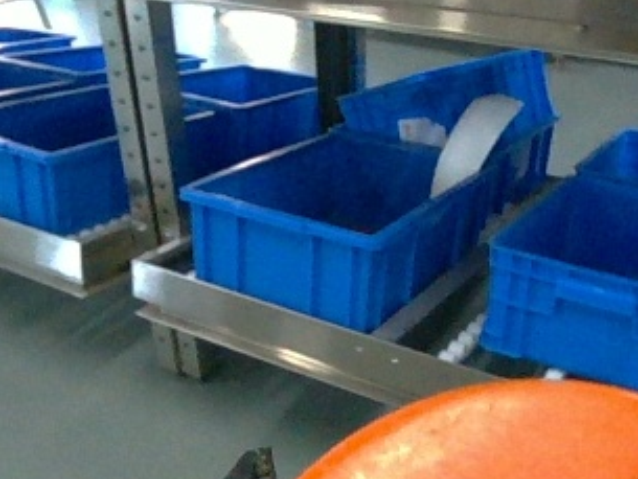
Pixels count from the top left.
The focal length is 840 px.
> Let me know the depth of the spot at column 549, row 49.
It's roughly 87.4 centimeters from the lens.
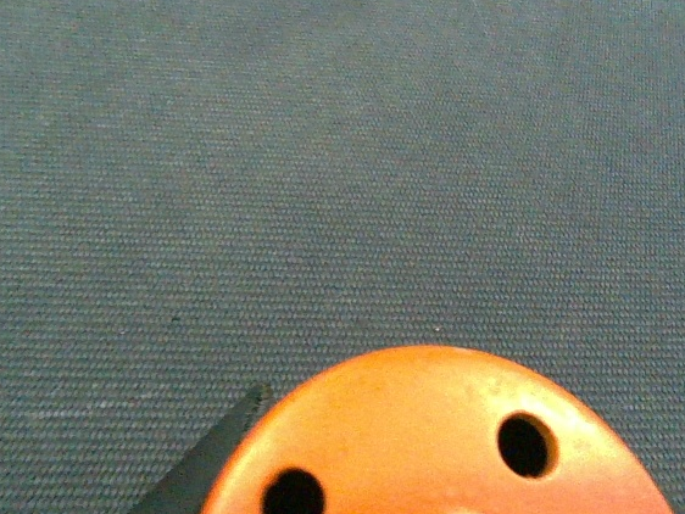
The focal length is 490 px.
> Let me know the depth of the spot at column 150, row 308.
It's roughly 13.9 centimeters from the lens.
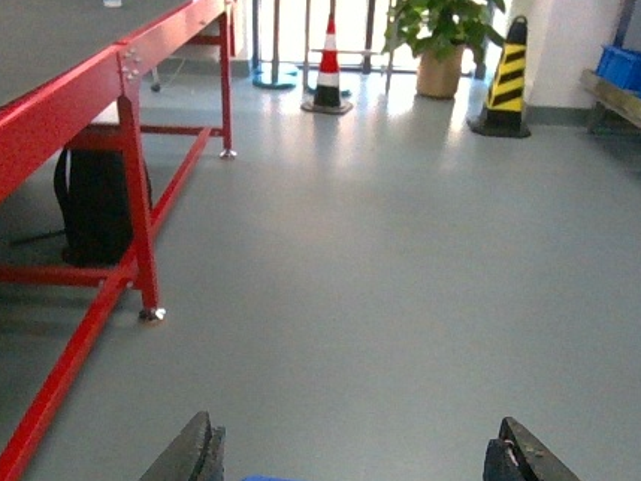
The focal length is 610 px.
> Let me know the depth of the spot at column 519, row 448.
It's roughly 9.0 centimeters from the lens.
